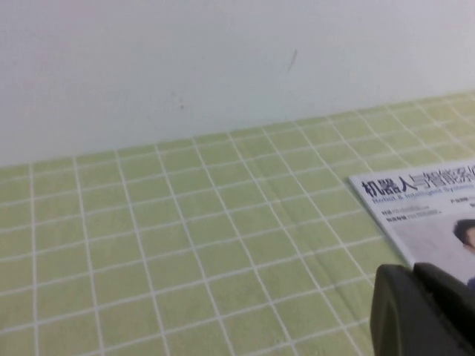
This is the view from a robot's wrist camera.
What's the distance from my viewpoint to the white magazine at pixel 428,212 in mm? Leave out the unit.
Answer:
501
